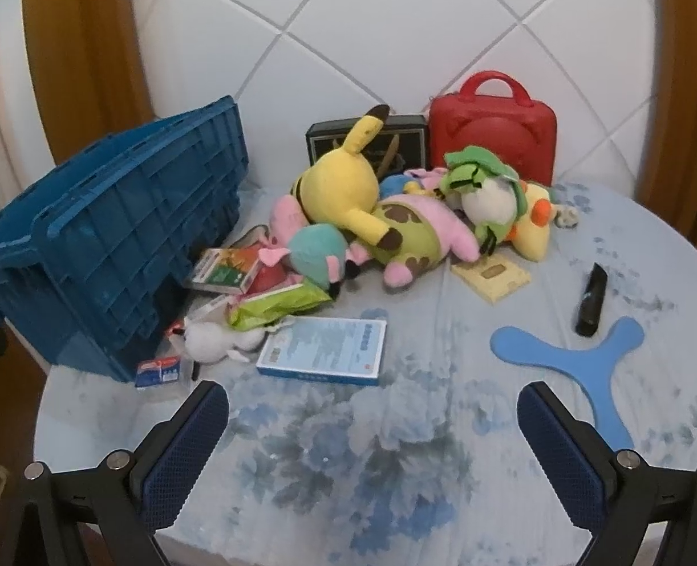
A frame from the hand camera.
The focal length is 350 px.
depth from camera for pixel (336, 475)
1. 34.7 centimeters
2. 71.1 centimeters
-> 1.
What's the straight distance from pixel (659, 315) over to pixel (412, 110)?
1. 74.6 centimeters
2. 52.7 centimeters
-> 1.
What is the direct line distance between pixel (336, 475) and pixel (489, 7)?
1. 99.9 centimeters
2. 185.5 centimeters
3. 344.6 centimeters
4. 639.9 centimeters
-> 1.
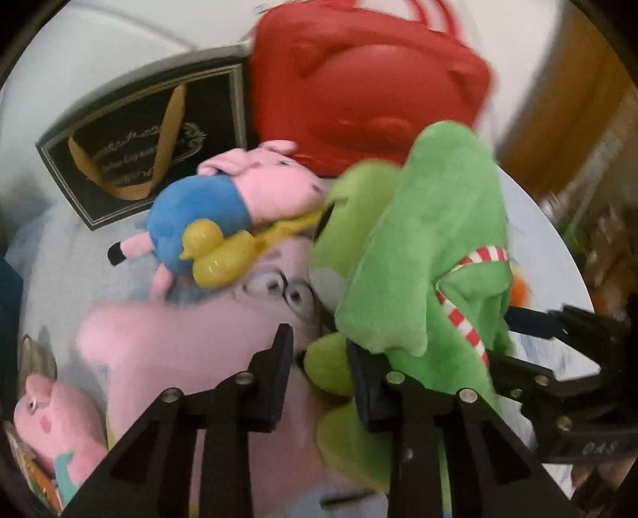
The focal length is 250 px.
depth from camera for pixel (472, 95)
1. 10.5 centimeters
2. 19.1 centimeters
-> 2.
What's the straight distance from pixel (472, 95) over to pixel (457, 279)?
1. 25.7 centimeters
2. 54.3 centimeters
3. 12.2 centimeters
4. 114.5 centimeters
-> 1.
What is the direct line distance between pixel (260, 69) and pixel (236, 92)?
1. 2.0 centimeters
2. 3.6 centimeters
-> 2.
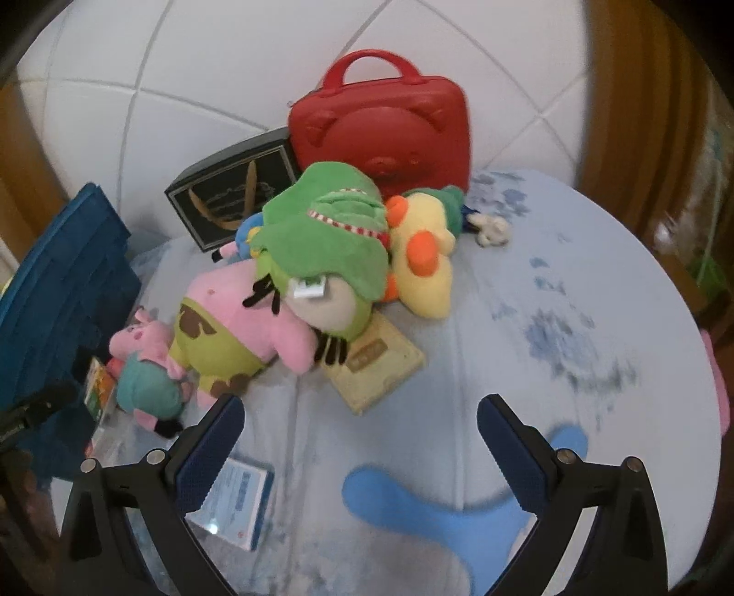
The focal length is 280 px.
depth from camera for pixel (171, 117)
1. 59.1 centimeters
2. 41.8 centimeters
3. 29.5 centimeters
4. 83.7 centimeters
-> 2.
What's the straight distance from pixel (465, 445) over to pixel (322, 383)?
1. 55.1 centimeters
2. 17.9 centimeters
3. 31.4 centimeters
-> 2.
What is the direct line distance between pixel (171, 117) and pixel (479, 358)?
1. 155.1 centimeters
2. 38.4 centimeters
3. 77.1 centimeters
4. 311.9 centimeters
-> 3.
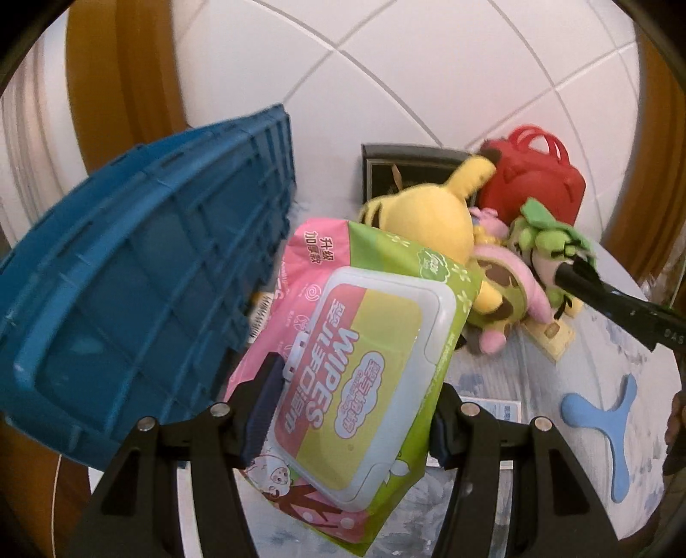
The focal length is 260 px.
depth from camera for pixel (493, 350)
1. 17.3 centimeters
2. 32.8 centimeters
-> 2.
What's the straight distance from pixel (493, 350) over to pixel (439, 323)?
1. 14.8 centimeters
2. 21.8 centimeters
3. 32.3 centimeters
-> 3.
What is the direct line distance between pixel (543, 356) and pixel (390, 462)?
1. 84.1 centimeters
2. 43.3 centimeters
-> 2.
